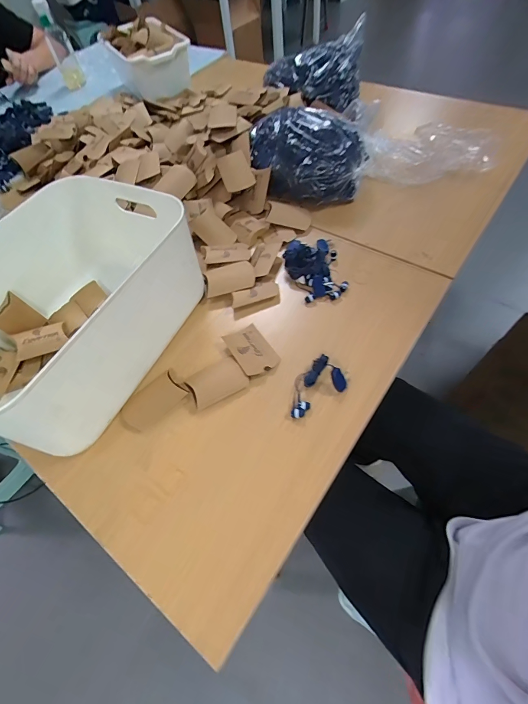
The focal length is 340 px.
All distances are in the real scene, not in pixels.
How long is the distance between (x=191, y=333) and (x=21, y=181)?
73.5 cm

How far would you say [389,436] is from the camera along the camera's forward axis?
595 mm

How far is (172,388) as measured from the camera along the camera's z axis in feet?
1.571

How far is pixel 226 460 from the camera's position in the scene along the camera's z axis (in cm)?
42.8

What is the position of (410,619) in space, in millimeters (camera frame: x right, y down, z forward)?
(197, 360, 452)

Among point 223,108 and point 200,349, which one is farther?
point 223,108

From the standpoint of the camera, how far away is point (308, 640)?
951 mm

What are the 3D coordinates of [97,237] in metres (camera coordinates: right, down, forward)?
(-0.296, -0.204, 0.599)

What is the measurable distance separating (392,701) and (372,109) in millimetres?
1433

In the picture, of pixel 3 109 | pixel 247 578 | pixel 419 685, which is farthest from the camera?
pixel 3 109

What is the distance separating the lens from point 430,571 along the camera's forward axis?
462 millimetres

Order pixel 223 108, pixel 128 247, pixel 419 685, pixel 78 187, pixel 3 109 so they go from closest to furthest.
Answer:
pixel 419 685, pixel 78 187, pixel 128 247, pixel 223 108, pixel 3 109

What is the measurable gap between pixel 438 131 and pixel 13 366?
0.947m

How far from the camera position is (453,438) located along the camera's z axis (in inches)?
22.60

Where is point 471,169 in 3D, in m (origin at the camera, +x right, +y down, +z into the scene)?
(0.457, -0.403, 0.742)

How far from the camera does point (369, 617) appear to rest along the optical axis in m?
0.486

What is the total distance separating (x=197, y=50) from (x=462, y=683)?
1.742m

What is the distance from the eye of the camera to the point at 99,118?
2.949 feet

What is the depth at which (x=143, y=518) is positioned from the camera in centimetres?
40.4

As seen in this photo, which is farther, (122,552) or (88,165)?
(88,165)

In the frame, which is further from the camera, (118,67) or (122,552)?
(118,67)

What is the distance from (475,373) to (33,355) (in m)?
1.070

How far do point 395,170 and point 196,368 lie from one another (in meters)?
0.612
